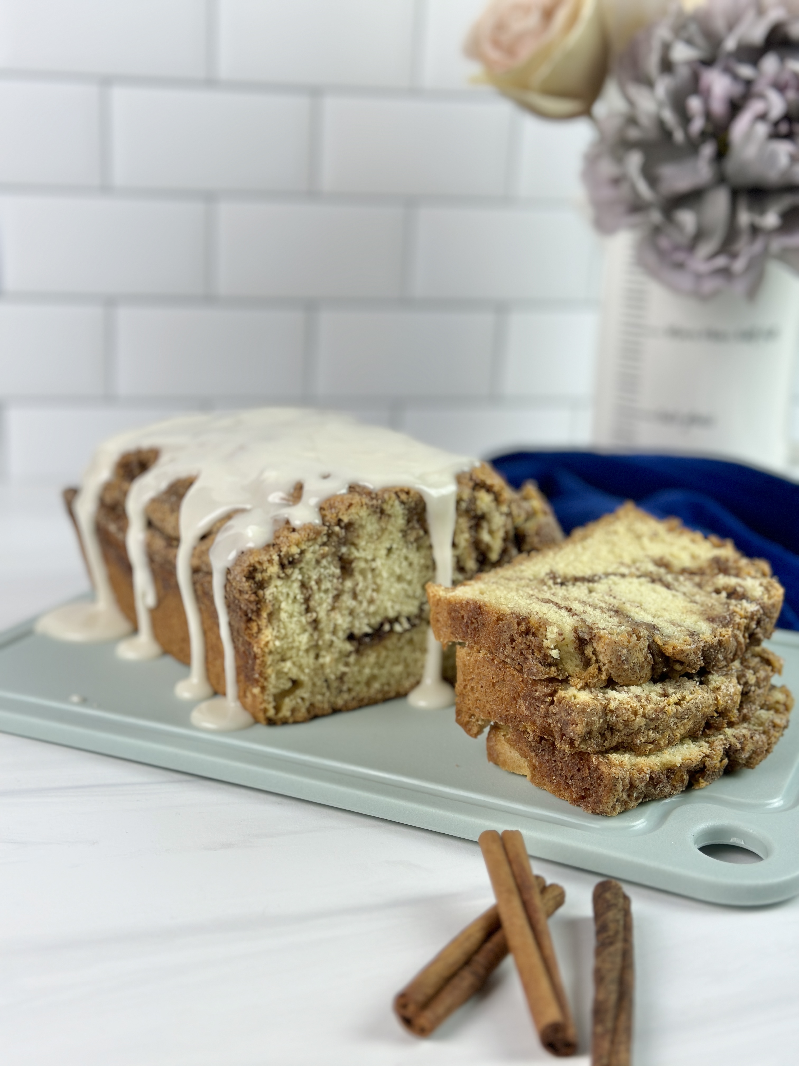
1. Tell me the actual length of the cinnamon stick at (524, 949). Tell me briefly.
Around 2.8 inches, longest side.
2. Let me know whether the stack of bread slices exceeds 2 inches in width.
Yes.
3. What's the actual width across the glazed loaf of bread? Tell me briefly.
About 3.5 inches.
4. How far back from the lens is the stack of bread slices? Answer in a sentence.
The camera is 22.9 inches from the stack of bread slices.
